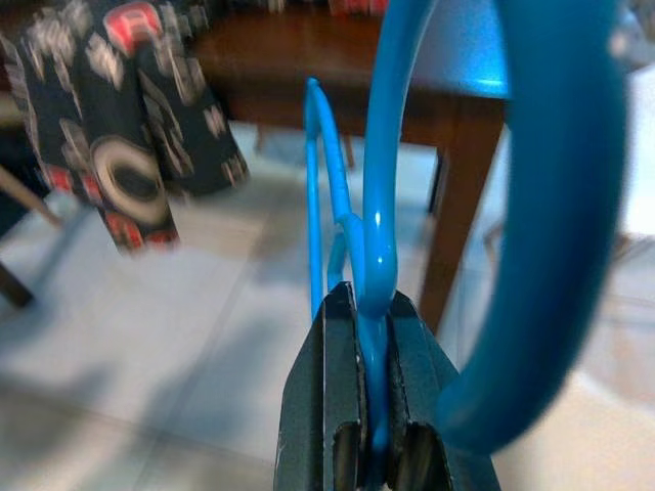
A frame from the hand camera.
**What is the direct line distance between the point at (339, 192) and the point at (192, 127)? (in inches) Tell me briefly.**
Roughly 14.8 inches in a straight line.

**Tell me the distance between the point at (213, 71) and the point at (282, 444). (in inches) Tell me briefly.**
Roughly 16.1 inches.

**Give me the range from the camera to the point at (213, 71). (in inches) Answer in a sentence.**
That's 16.0 inches.

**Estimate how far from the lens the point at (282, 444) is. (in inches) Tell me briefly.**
2.5 inches or so.

